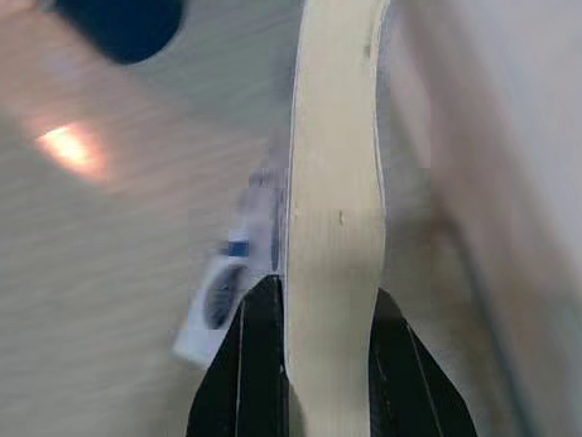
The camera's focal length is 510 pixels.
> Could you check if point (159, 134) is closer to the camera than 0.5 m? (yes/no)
No.
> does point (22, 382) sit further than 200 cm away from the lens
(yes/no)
No.
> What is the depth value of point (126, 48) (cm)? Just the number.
96.3
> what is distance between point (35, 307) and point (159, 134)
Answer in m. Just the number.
0.374
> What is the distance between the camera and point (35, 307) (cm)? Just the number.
86.6
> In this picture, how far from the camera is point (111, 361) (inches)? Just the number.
32.4
